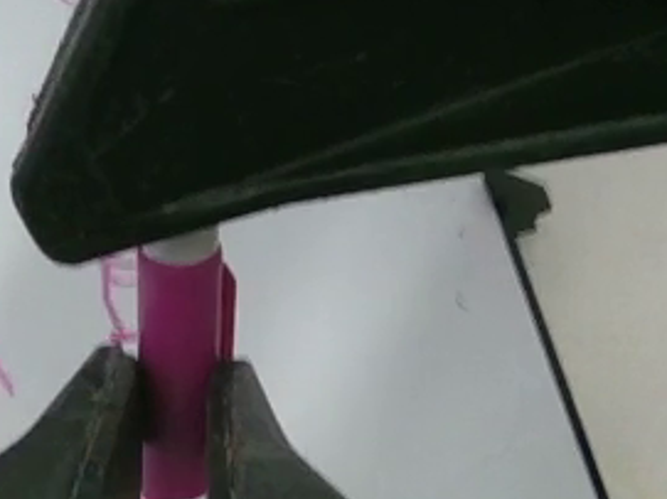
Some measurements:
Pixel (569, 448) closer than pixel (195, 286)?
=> no
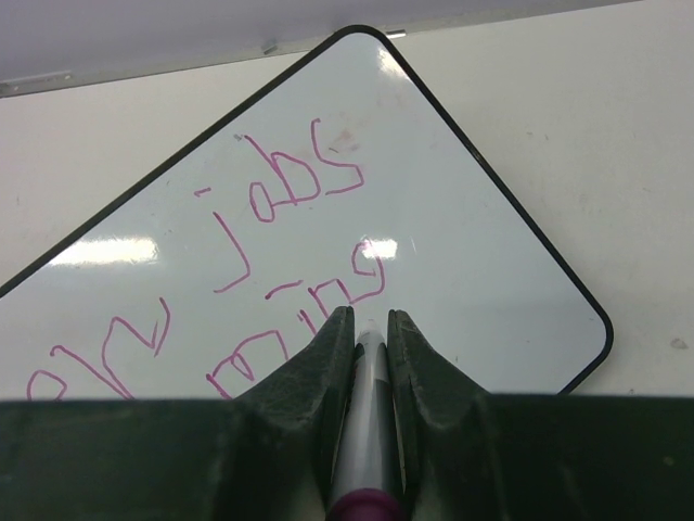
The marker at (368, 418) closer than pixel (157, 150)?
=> yes
